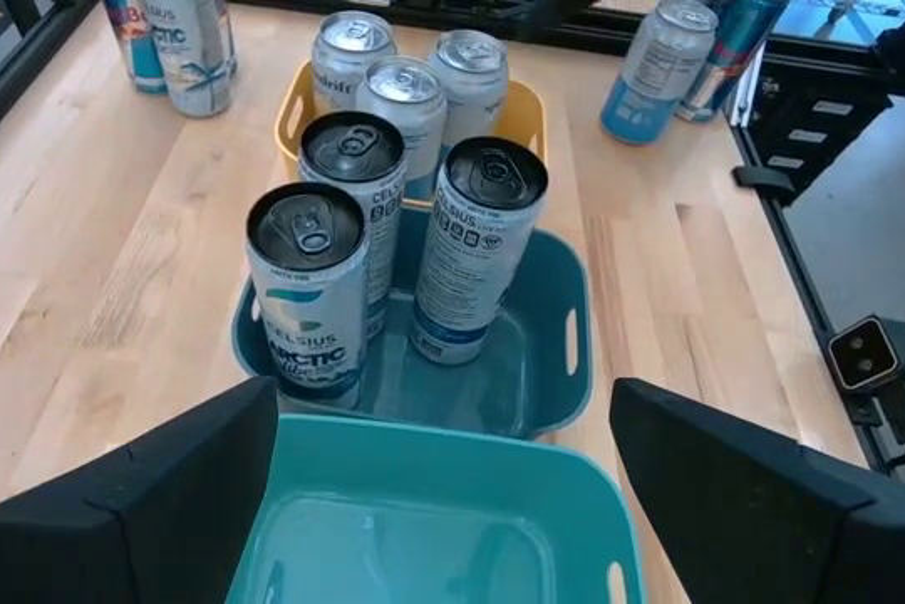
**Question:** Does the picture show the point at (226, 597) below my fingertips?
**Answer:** yes

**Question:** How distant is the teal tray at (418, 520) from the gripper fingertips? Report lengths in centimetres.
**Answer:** 24.2

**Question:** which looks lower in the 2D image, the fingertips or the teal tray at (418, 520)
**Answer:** the teal tray at (418, 520)

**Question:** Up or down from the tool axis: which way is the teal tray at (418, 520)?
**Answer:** down

